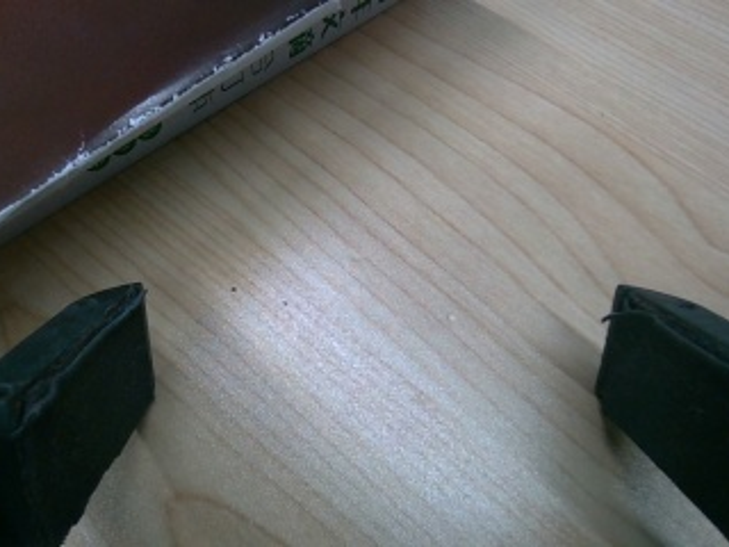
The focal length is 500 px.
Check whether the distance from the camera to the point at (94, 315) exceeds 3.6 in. no
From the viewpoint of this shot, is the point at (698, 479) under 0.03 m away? no
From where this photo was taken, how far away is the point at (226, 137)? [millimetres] I'd estimate 127 mm.
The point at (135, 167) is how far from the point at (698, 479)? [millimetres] Roughly 127 mm.
